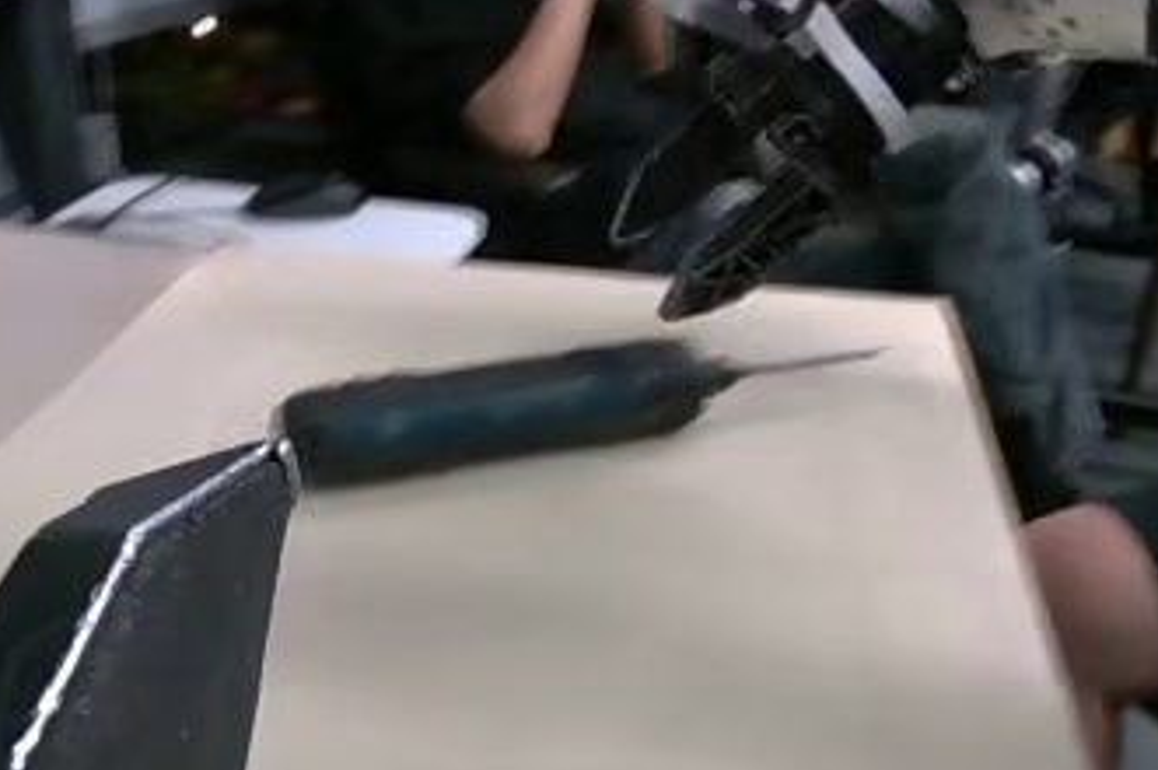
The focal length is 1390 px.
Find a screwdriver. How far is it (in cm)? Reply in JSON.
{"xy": [393, 425], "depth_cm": 51.1}
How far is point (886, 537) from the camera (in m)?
0.501
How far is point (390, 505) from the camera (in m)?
0.507
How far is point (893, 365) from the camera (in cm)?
63.4
